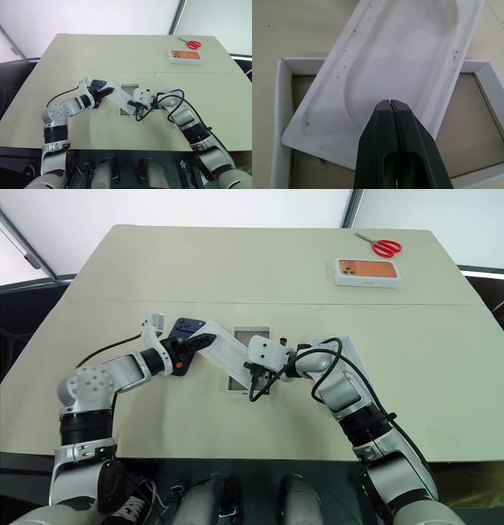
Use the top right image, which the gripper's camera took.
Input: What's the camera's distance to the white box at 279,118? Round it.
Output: The white box at 279,118 sits about 8 cm away.
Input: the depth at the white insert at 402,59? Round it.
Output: 12 cm, roughly.
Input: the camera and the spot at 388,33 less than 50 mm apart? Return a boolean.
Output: false
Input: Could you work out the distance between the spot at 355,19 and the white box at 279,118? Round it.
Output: Looks like 8 cm.
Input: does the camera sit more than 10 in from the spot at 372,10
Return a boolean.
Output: false
